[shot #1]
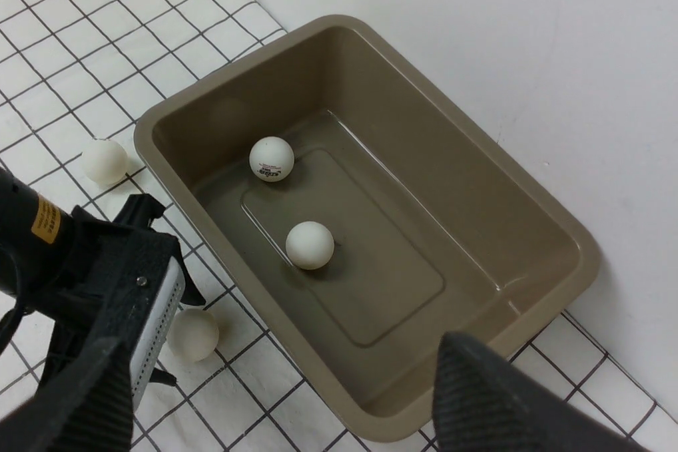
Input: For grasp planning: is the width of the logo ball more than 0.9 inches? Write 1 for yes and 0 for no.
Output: 1
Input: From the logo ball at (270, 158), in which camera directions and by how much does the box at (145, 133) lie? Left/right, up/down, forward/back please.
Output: 3.9 inches left; 0.5 inches up; 2.3 inches back.
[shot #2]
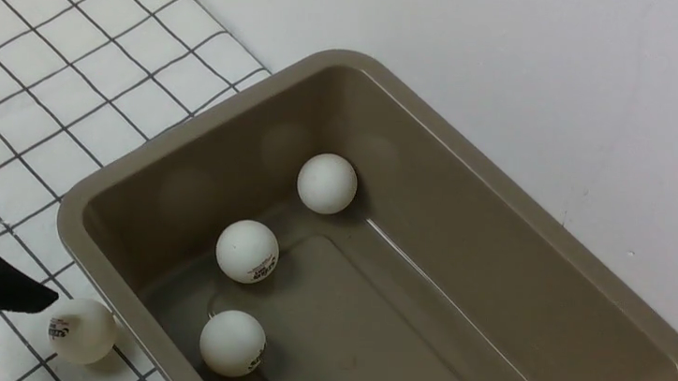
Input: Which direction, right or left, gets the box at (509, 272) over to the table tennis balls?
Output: Left.
